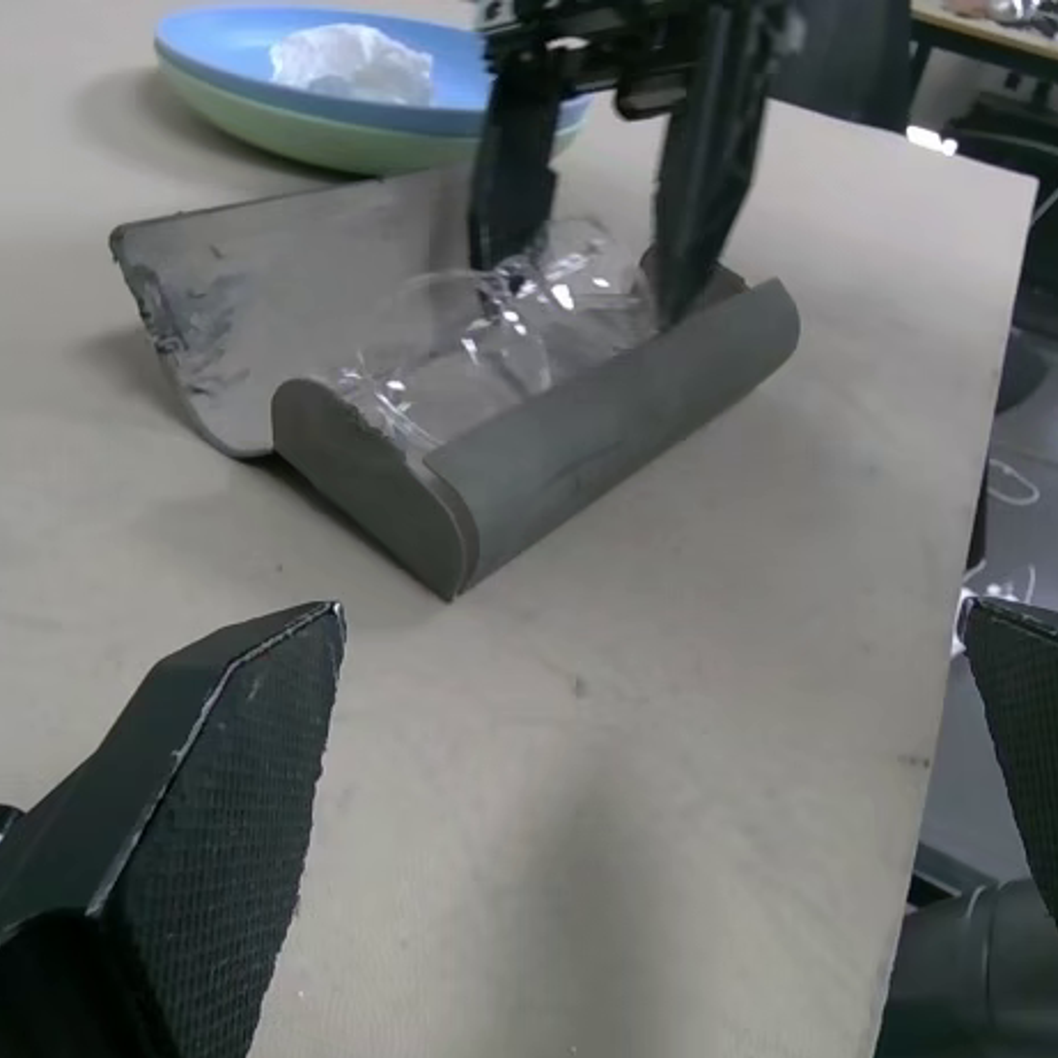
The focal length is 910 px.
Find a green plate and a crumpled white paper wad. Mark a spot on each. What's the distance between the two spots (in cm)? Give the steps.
Green plate: at (299, 143), depth ≈ 33.3 cm
Crumpled white paper wad: at (356, 60), depth ≈ 33.9 cm
Offset across the image ≈ 3.9 cm
Depth offset = 33.9 - 33.3 = 0.6 cm
Distance = √(offset across the image² + depth offset²) = √(3.9² + 0.6²) = 3.9 cm
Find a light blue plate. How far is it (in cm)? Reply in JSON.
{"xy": [232, 35], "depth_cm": 38.8}
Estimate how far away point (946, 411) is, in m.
0.295
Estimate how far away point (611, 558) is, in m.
0.204
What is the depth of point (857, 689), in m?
0.186
